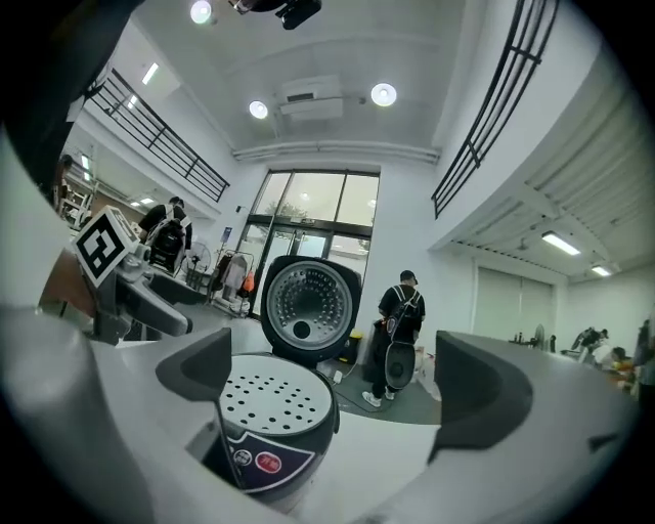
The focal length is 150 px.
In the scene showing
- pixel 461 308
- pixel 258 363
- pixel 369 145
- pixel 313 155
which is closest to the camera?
pixel 258 363

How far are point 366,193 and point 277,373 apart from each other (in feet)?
13.222

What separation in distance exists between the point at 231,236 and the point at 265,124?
139.56 inches

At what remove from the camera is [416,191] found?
10.285ft

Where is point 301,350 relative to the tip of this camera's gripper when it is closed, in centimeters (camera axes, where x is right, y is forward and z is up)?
(-6.4, 25.8, -18.7)

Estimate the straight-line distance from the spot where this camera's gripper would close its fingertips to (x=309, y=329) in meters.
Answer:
0.311

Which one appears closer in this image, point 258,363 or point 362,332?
point 258,363

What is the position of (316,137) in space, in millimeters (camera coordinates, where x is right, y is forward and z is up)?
(-337, 3733, 3437)

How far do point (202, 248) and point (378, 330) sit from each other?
4642mm

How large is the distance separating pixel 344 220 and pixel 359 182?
3.968ft

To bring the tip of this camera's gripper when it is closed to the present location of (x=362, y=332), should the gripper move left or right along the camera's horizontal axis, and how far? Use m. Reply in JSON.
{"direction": "right", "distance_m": 0.655}

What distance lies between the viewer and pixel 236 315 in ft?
10.485

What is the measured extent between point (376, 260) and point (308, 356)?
2875mm

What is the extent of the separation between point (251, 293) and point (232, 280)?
0.561 meters

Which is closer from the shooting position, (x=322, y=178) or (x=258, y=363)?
(x=258, y=363)

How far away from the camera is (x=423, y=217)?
2.971 meters

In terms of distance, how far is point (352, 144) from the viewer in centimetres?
332.5

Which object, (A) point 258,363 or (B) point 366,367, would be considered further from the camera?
(B) point 366,367

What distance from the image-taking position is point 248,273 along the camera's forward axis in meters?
3.540

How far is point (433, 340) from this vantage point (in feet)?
7.681

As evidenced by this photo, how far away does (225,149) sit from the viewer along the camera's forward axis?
384.8 cm

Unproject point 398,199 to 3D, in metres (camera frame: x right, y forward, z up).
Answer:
(1.586, 3.205, 1.348)

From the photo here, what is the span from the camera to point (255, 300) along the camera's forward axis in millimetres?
3543

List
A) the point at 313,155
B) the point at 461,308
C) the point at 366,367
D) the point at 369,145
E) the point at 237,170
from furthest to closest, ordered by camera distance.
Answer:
the point at 237,170 > the point at 313,155 > the point at 369,145 > the point at 461,308 > the point at 366,367

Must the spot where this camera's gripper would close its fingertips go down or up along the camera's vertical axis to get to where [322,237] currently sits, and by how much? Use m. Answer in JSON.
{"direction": "up", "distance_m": 0.540}

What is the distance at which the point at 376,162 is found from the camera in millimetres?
3498

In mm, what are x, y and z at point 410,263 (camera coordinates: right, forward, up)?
(1621, 2834, -100)
